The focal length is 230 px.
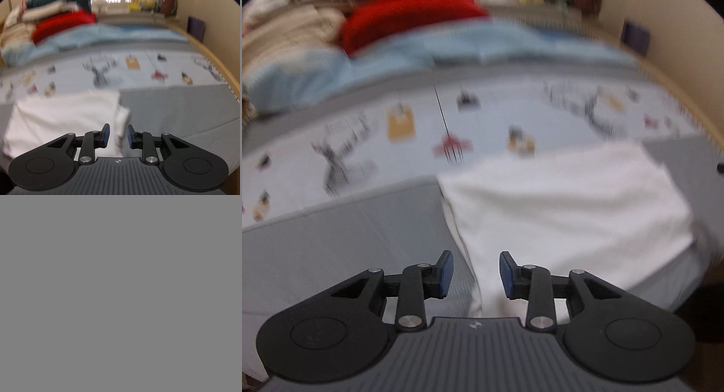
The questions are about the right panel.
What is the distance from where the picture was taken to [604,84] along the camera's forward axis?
2.034 feet

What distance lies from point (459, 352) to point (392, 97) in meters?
0.633

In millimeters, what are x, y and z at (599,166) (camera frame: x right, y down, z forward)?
(242, -69, 395)

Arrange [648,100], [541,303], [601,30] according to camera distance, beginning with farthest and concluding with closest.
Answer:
[601,30], [648,100], [541,303]

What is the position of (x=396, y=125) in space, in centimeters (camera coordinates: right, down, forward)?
(-18.6, -17.1, 46.5)

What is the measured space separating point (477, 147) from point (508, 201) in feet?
0.446

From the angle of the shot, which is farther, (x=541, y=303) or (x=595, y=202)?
(x=595, y=202)

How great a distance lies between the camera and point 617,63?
30.42 inches

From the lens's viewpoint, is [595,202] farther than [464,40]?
No

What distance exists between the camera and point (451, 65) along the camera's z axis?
0.646 meters

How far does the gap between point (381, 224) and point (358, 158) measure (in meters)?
0.175

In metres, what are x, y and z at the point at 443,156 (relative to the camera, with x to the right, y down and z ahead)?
(-0.065, -0.084, 0.411)

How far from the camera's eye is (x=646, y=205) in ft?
1.112

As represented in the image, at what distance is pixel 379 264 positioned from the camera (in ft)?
0.965

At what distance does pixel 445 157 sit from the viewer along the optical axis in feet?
1.339

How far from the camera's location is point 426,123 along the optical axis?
18.40 inches

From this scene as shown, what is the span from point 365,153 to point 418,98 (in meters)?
0.217

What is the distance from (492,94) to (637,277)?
0.525 m

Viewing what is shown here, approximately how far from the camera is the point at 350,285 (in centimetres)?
7.7

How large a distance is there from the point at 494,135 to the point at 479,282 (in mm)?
297

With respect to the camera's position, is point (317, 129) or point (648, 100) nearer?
point (317, 129)

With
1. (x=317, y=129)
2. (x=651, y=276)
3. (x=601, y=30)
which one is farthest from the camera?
(x=601, y=30)

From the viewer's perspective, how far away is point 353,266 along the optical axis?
290 mm
